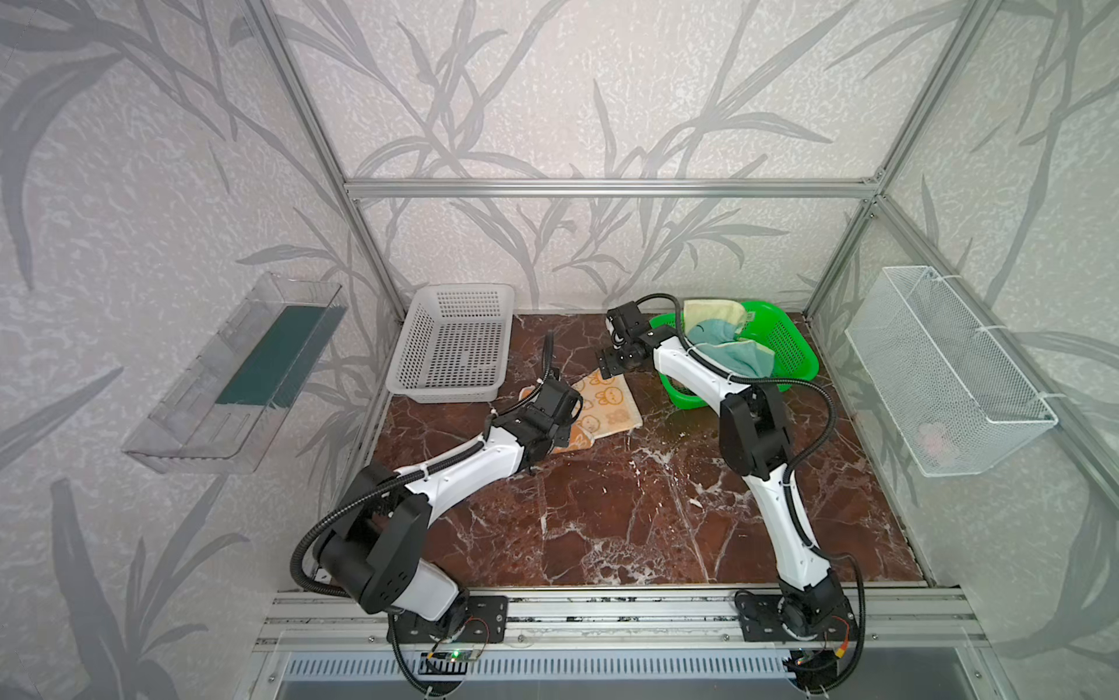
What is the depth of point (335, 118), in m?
0.86
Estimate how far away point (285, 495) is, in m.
0.81
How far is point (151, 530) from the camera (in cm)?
56.5
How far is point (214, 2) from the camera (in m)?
0.65
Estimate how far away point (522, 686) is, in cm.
69.7
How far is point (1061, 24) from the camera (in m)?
0.62
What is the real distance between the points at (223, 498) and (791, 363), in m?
1.17
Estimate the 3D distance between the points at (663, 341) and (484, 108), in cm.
58.8
